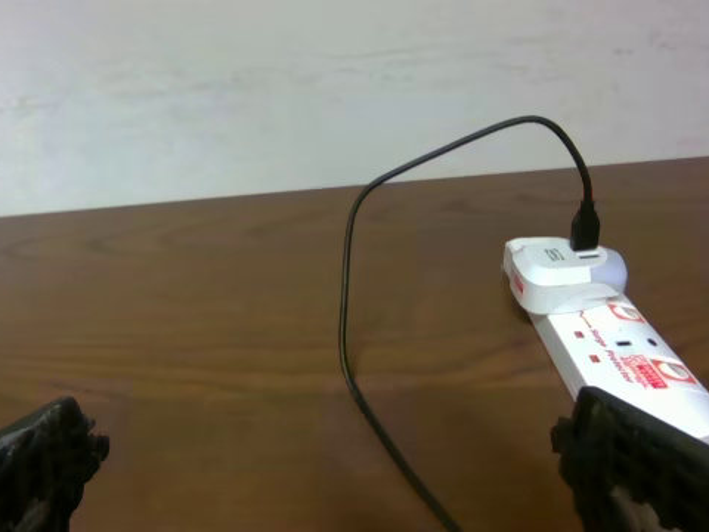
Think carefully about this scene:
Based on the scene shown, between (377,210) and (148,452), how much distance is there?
1.163ft

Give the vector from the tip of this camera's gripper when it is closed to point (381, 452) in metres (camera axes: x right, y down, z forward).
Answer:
(0.023, 0.076, 0.191)

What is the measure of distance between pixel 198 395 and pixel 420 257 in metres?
0.237

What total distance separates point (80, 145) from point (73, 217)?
10.3 centimetres

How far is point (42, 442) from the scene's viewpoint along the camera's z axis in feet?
0.250

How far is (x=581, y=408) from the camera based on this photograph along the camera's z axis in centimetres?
9.7

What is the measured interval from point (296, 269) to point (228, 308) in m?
0.078

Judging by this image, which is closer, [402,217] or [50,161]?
[402,217]

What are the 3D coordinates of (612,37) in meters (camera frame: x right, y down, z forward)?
(0.280, -0.249, 0.541)

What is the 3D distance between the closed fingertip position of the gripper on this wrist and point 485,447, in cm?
22.0

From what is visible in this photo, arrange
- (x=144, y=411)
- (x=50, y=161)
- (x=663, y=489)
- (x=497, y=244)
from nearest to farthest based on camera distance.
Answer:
(x=663, y=489) < (x=144, y=411) < (x=497, y=244) < (x=50, y=161)

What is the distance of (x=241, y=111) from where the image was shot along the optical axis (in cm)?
56.9

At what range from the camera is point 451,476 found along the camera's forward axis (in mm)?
271

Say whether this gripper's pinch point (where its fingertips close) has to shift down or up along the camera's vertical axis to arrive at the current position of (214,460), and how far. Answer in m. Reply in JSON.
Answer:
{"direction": "down", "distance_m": 0.085}

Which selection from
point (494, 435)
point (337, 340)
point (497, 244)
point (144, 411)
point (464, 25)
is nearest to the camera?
point (494, 435)

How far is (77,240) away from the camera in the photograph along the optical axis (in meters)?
0.563

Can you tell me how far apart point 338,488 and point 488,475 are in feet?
0.272

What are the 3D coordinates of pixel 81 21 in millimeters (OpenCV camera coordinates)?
(-305, -274, 509)

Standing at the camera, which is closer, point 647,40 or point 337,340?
point 337,340

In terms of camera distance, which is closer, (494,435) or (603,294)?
(494,435)

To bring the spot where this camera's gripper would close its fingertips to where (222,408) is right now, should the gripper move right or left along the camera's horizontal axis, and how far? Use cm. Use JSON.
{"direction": "left", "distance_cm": 8.3}

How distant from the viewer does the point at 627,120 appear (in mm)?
591

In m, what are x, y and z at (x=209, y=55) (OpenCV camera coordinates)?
(-0.166, -0.241, 0.534)

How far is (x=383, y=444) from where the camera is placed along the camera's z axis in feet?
0.952

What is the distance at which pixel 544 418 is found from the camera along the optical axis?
0.984 ft

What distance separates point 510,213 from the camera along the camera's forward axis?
521 millimetres

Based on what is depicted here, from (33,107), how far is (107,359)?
0.380 m
